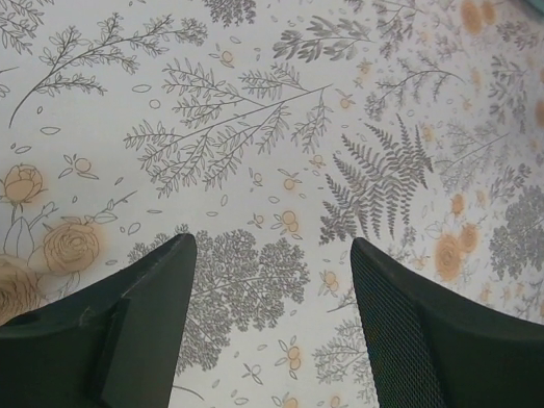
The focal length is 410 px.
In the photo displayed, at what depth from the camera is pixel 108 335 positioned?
0.08m

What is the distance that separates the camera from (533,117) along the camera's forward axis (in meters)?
0.51

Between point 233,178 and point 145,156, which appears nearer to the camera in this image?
point 145,156

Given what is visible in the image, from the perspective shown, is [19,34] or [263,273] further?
[263,273]

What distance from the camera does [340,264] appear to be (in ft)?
1.04

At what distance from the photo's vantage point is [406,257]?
0.36 meters

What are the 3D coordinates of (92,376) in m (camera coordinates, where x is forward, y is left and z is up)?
(0.069, 0.030, -0.029)

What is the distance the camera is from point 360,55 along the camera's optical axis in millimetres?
339

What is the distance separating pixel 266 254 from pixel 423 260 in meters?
0.17

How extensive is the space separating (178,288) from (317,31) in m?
0.26

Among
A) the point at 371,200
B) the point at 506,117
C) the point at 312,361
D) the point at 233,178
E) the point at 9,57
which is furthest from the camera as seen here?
the point at 506,117

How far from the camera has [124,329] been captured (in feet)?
0.27

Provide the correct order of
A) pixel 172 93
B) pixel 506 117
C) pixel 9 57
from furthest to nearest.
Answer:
pixel 506 117 > pixel 172 93 > pixel 9 57

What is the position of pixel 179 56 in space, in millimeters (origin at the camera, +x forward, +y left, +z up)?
(250, 57, 91)

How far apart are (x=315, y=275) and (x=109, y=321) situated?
0.24 metres

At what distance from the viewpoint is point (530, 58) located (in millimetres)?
514

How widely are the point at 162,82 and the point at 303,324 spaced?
0.19 m

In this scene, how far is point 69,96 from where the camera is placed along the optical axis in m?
0.21

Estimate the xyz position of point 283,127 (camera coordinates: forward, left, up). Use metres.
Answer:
(0.292, -0.008, 0.055)

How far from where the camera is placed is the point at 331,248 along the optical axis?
0.31 m

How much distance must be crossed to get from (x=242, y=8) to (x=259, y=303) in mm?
201

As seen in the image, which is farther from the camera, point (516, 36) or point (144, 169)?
point (516, 36)

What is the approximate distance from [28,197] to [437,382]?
0.20m
